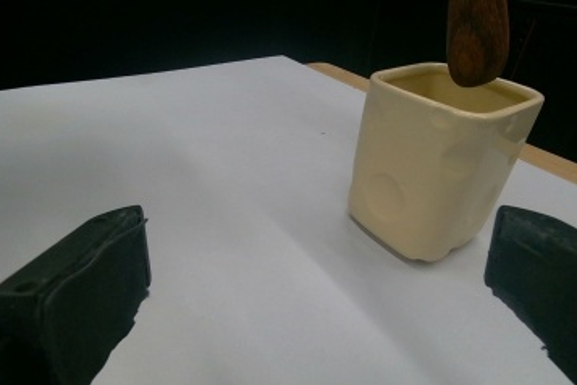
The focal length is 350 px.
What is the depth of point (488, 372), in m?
0.18
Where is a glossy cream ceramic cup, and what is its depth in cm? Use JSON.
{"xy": [437, 162], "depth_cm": 19.0}
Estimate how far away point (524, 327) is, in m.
0.20
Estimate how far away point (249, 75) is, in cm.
55.5
